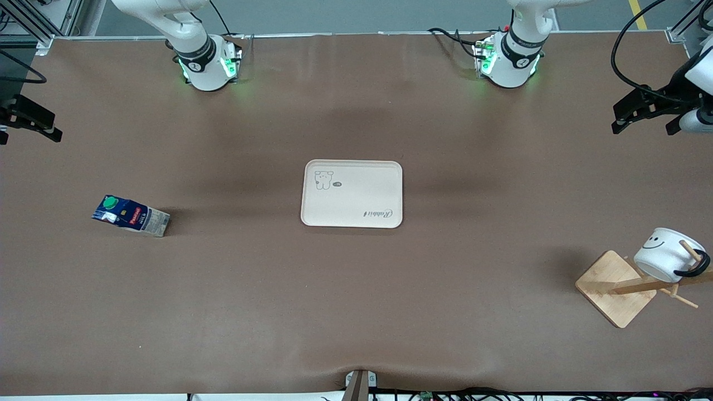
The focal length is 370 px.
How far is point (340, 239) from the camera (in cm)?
108.9
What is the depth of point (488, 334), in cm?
98.9
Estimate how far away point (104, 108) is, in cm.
127.2
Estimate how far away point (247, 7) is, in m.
2.425
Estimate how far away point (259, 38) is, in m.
1.359
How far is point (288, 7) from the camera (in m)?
2.456
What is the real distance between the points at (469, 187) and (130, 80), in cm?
123.2
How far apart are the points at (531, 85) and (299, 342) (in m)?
1.117
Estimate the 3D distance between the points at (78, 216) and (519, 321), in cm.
133.7
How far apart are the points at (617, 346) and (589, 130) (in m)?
0.664
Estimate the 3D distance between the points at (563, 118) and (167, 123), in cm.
132.5
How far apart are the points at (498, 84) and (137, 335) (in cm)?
135.5
